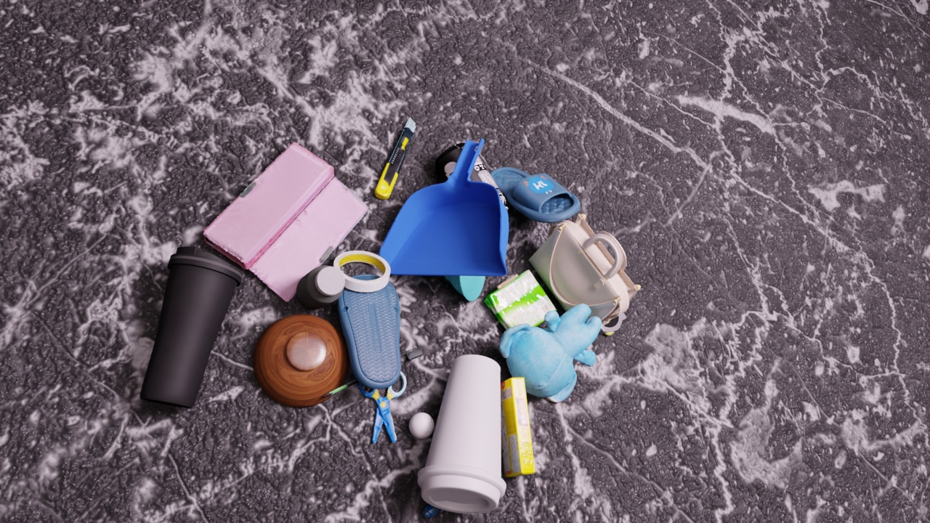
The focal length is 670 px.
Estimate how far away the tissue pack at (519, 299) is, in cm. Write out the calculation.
Edges: (504, 280), (536, 326)
Physical size parallel to the image plane ≈ 10.0 cm
Apparent size = √((536 - 504)² + (326 - 280)²) = 56 px
Distance from the camera = focal length · physical size / apparent size = 670 · 10.0 / 56 = 119.6 cm
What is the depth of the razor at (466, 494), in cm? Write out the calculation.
Edges: (419, 483), (502, 494)
Physical size parallel to the image plane ≈ 13.2 cm
Apparent size = √((502 - 419)² + (494 - 483)²) = 84 px
Distance from the camera = focal length · physical size / apparent size = 670 · 13.2 / 84 = 105.3 cm
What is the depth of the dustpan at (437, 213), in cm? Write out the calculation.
Edges: (469, 140), (470, 275)
Physical size parallel to the image plane ≈ 22.9 cm
Apparent size = √((470 - 469)² + (275 - 140)²) = 135 px
Distance from the camera = focal length · physical size / apparent size = 670 · 22.9 / 135 = 113.7 cm
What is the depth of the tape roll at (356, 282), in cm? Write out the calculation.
Edges: (334, 266), (390, 266)
Physical size parallel to the image plane ≈ 9.3 cm
Apparent size = 390 - 334 = 56 px
Distance from the camera = focal length · physical size / apparent size = 670 · 9.3 / 56 = 111.3 cm
